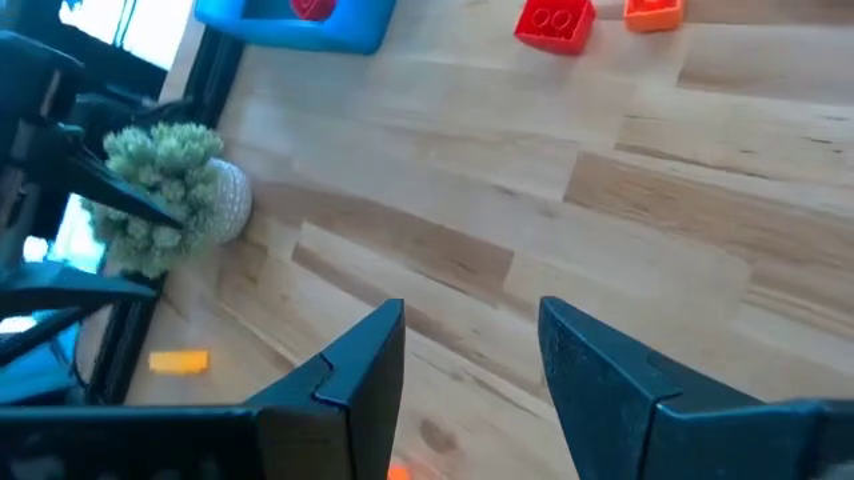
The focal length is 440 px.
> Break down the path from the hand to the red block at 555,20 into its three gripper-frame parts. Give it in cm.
right 7.5 / up 9.5 / forward 24.6
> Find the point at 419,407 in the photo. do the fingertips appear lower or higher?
higher
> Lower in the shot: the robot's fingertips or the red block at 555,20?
the robot's fingertips
